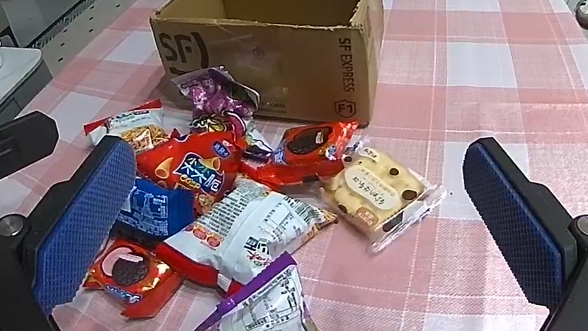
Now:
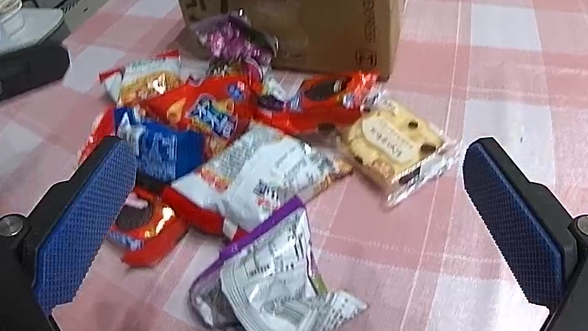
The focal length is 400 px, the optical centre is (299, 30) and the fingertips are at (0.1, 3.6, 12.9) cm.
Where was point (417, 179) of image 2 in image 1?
[400, 224]
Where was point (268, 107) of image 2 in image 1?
[252, 158]
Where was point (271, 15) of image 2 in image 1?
[251, 68]
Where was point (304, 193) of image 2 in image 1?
[292, 245]
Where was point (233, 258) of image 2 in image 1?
[231, 312]
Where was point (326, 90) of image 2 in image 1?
[308, 142]
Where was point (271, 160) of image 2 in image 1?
[260, 216]
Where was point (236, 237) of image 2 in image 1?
[231, 289]
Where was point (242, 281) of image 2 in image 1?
out of view
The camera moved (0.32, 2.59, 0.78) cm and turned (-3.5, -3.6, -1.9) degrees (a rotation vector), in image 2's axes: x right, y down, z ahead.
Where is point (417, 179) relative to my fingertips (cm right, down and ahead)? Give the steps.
Same point in image 1: (400, 224)
Lens distortion: too large to triangulate
Estimated depth ≈ 26.8 cm
Right of the camera ≈ 8.6 cm
Down from the camera ≈ 10.8 cm
From the fingertips = (right, down, depth) − fingertips = (8.6, 10.8, 26.8) − (0.1, 3.6, 12.9) = (8.5, 7.2, 13.9) cm
Would closing now pinch that exact spot? no
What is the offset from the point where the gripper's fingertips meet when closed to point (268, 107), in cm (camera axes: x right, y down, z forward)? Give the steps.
Same point in image 1: (252, 158)
Lens distortion: too large to triangulate
Estimated depth ≈ 33.8 cm
Right of the camera = (x − centre x) × depth / focal length = (268 − 299) × 33.8 / 400 = -2.6 cm
Down from the camera = (y − centre y) × depth / focal length = (107 − 30) × 33.8 / 400 = 6.5 cm
From the fingertips = (right, down, depth) − fingertips = (-2.6, 6.5, 33.8) − (0.1, 3.6, 12.9) = (-2.7, 2.9, 20.9) cm
Would closing now pinch that exact spot? no
